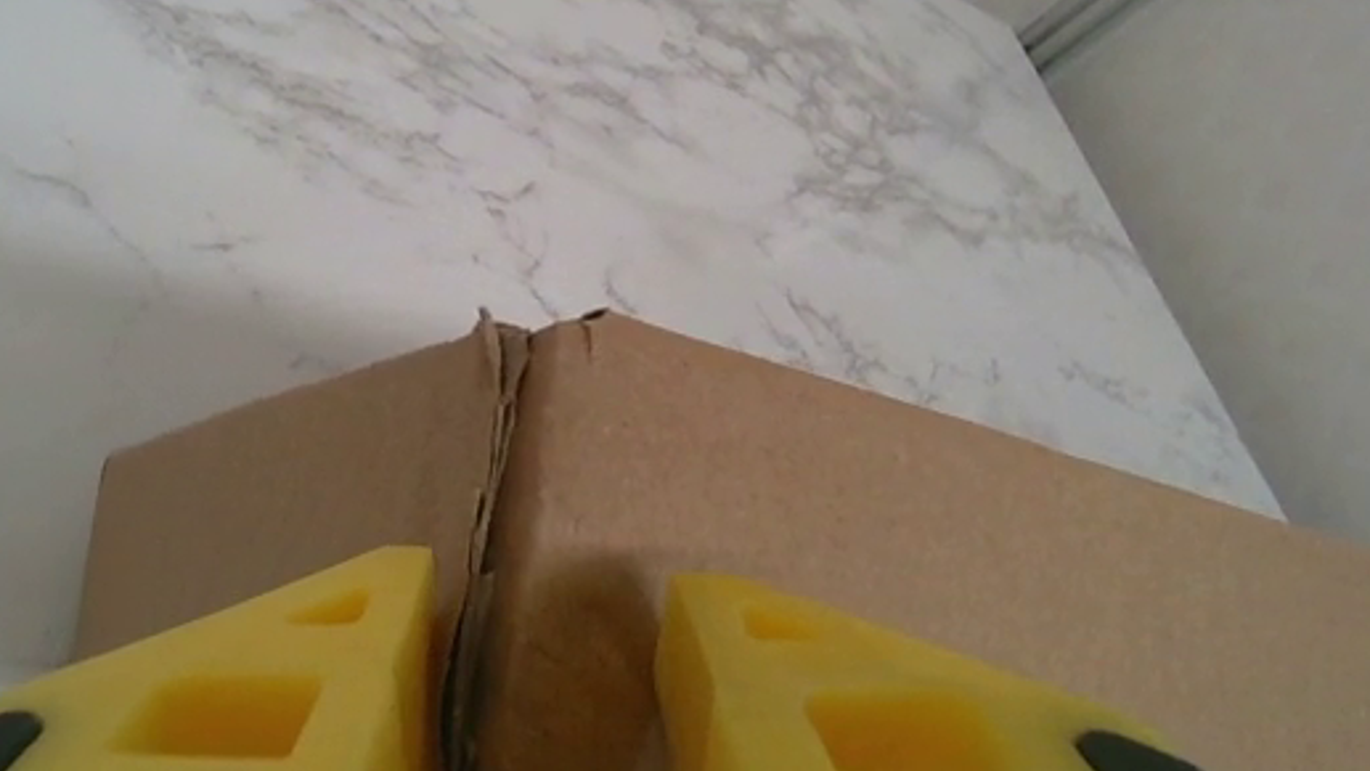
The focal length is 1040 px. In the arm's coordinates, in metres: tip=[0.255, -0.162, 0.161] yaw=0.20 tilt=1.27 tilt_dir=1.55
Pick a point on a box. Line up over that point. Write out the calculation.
Box: at (597, 457)
Going straight down, the gripper lands at: (566, 618)
Offset right in the image ~ -0.001 m
Offset up in the image ~ 0.014 m
Image right, in the arm's axes = (cos(yaw), sin(yaw)) = (cos(0.20), sin(0.20)) = (0.980, 0.199)
Image up, in the arm's axes = (-sin(yaw), cos(yaw)) = (-0.199, 0.980)
Move = offset right * image right + offset up * image up = -0.001 * (0.980, 0.199) + 0.014 * (-0.199, 0.980) = (-0.004, 0.014) m
Target = tip + move = (0.255, -0.162) + (-0.004, 0.014) = (0.251, -0.148) m
Length of the move = sqrt((-0.004)**2 + 0.014**2) = 0.015 m
Lined up already (within 0.02 m)? 0.015 < 0.02, so yes
